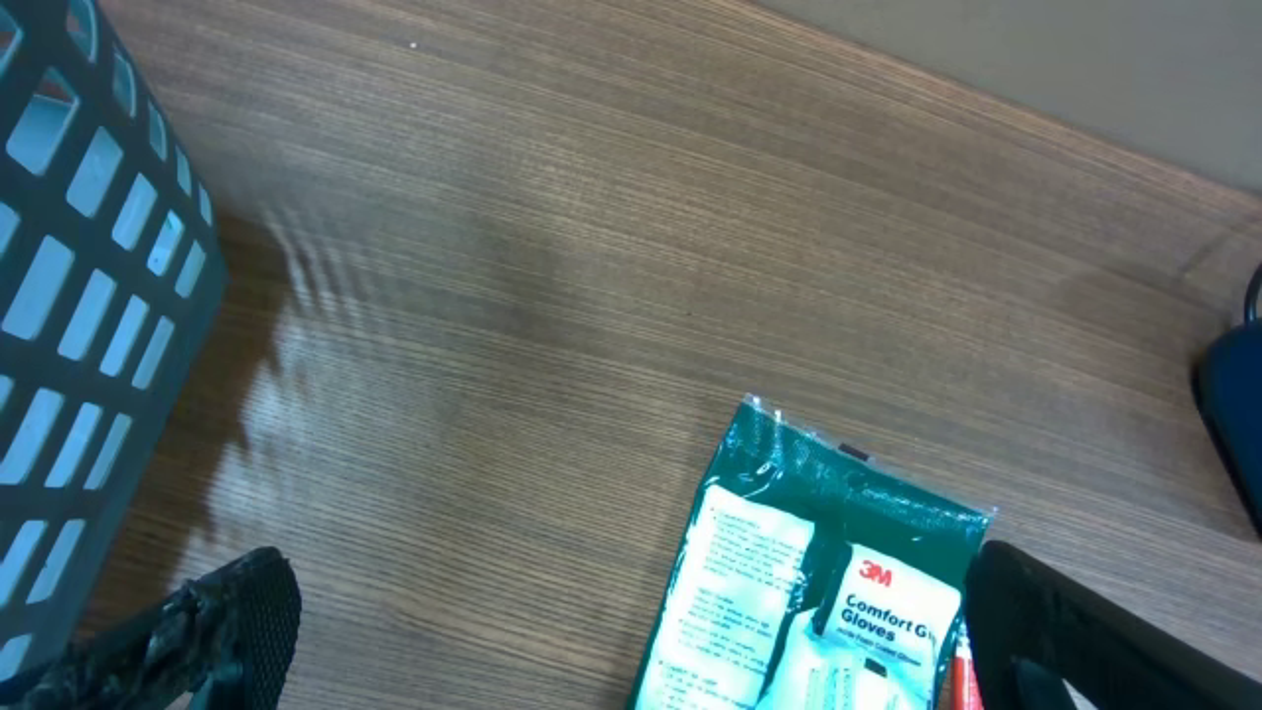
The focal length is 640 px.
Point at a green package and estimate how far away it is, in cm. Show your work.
Position in the image: (809, 614)
Edge pixels: (680, 548), (954, 638)
Size in pixels = sqrt((954 - 680)^2 + (638 - 548)^2) = 288 px
Real size ≈ 13.3 cm
Depth = focal length * real size / size in pixels = 640 * 13.3 / 288 = 29.6 cm
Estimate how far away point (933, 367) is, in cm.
34.5
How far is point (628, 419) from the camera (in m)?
0.309
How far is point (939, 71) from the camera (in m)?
0.402
